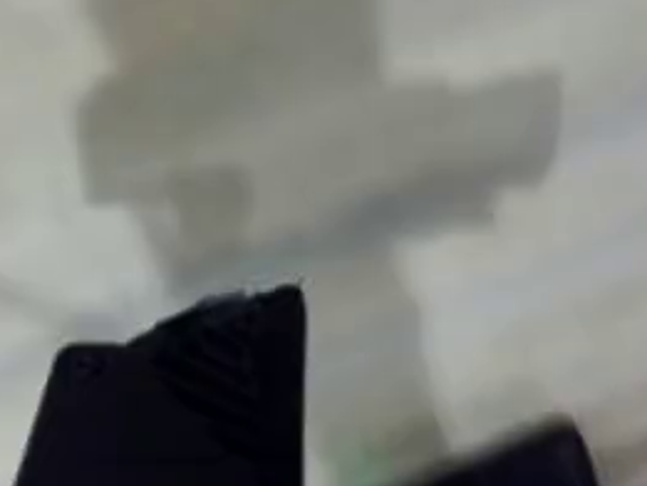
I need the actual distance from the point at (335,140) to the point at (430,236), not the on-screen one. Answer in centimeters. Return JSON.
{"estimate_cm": 6}
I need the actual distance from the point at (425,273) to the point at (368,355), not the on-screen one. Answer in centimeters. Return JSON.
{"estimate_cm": 5}
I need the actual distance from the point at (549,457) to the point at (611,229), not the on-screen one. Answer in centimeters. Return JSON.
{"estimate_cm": 11}
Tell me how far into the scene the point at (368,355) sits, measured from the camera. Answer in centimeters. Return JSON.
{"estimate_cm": 41}
